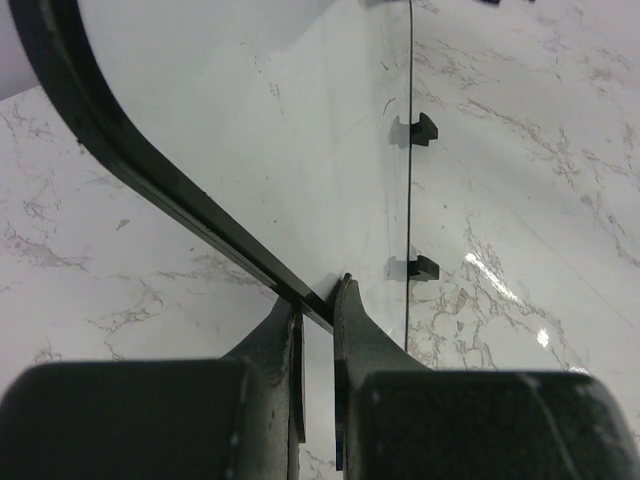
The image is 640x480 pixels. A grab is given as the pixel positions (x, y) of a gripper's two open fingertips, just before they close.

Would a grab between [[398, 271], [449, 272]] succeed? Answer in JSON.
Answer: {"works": true}

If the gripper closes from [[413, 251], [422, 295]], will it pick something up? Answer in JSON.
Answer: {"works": true}

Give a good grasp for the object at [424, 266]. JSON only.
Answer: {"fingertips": [[420, 251], [428, 294]]}

